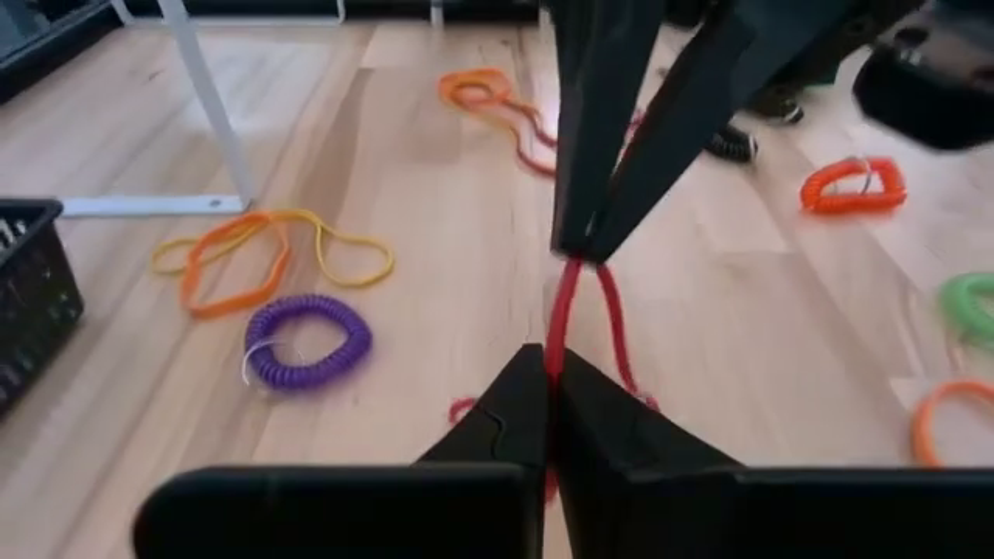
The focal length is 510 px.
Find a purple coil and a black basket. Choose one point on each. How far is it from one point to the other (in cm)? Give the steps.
Purple coil: at (284, 378), depth ≈ 20.0 cm
Black basket: at (39, 292), depth ≈ 19.6 cm
Gap across the image ≈ 10.2 cm
Depth gap = 20.0 − 19.6 = 0.4 cm
Straight-line distance = √(gap across the image² + depth gap²) = √(10.2² + 0.4²) = 10.2 cm
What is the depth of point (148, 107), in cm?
37.2
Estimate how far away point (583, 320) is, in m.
0.23
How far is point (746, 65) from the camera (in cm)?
9.3
